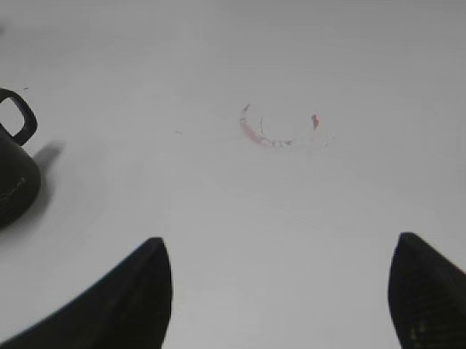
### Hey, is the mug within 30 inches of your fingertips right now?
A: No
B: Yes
B

